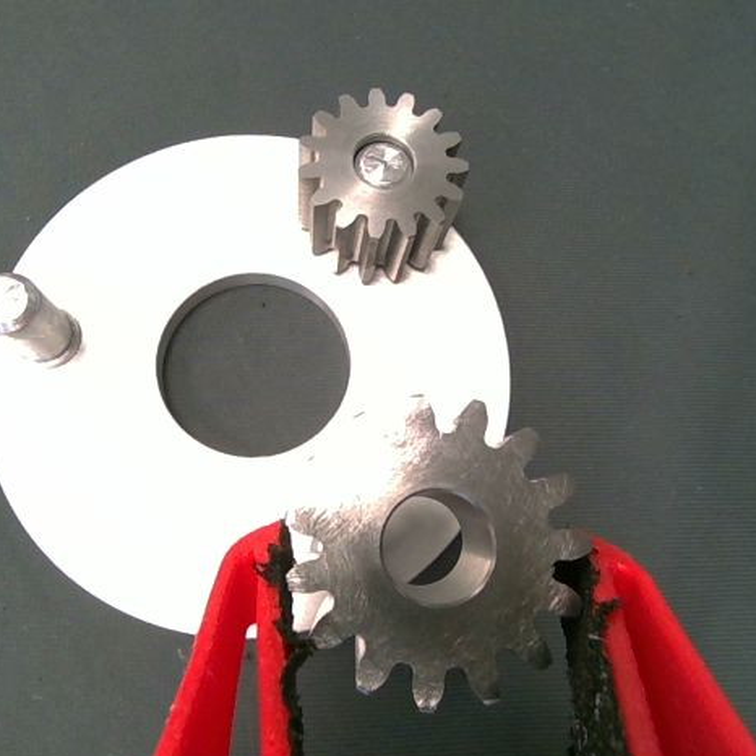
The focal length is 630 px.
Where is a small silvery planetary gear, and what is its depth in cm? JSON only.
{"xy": [380, 177], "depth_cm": 14.7}
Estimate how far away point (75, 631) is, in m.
0.151
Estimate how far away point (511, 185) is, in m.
0.189
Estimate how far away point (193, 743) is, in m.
0.064
